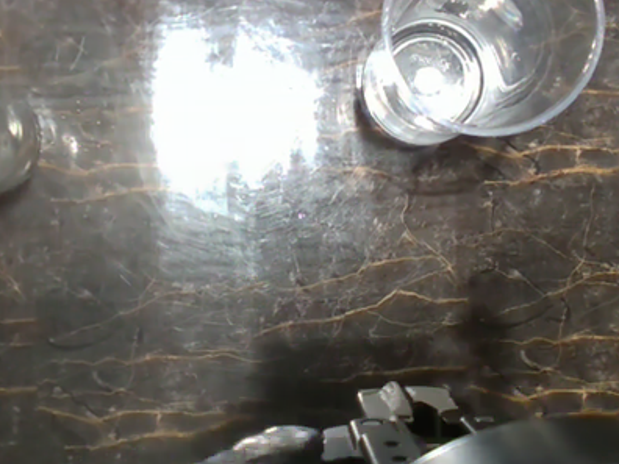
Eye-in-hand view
Let me know the depth of the spot at pixel 147,211.
around 39.7 centimeters
Can you estimate how far the spot at pixel 549,299 is from the spot at pixel 525,180?
around 7.0 centimeters
Distance of the spot at pixel 147,211 relative to the spot at pixel 479,199?
around 19.0 centimeters
In this picture, how far from the camera is the spot at pixel 479,199?
around 41.3 centimeters
distance from camera to the spot at pixel 549,299?
around 41.8 centimeters
what depth is the spot at pixel 525,180 at
around 41.5 centimeters
